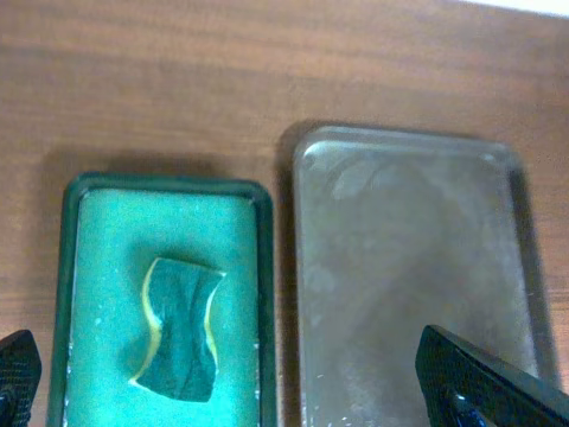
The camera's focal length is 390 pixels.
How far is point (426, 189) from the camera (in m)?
0.455
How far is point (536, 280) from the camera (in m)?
0.447
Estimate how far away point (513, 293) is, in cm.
44.7
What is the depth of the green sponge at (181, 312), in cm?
33.0
